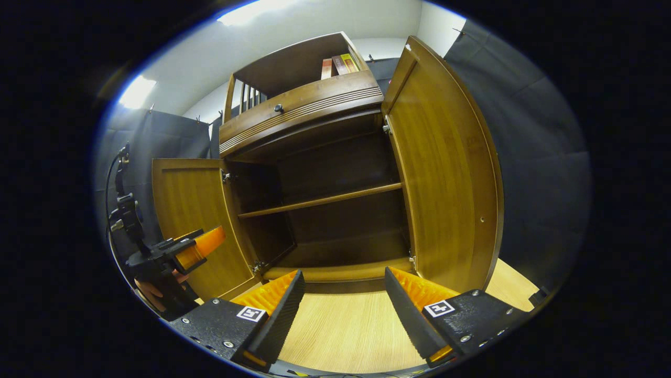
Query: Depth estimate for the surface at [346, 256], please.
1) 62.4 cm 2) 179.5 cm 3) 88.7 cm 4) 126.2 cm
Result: 1) 62.4 cm
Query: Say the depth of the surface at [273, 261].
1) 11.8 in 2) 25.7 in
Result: 2) 25.7 in
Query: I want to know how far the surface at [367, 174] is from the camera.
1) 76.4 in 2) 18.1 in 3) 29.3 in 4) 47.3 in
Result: 3) 29.3 in
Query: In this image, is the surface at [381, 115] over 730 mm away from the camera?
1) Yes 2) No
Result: 2) No
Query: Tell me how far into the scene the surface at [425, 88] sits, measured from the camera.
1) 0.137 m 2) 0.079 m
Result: 1) 0.137 m
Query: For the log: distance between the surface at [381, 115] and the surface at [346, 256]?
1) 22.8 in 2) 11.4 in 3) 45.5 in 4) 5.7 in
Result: 1) 22.8 in
